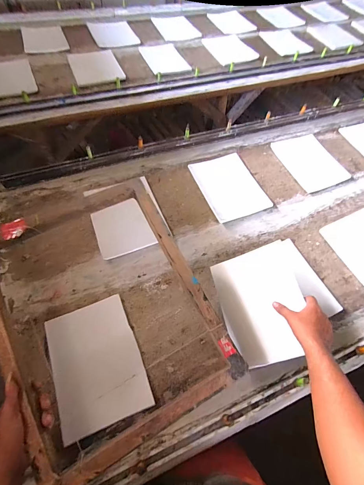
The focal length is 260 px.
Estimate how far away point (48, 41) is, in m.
1.321
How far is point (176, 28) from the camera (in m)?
1.486
